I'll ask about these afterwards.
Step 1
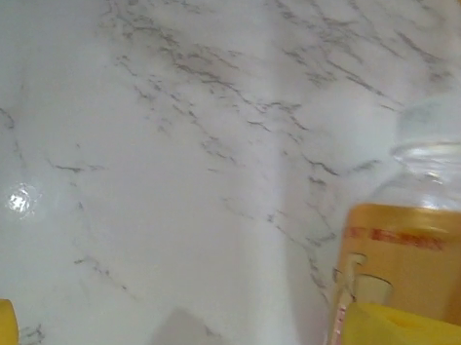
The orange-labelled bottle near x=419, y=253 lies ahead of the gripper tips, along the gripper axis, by 1.6 centimeters.
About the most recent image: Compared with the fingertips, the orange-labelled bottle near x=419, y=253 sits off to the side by 6.5 centimeters right.
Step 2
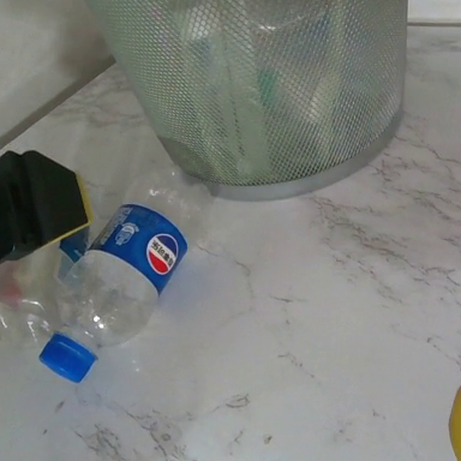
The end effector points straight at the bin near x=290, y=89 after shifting 4.4 centimeters right and 2.5 centimeters up.
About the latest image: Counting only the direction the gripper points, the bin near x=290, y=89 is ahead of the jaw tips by 24.0 centimeters.
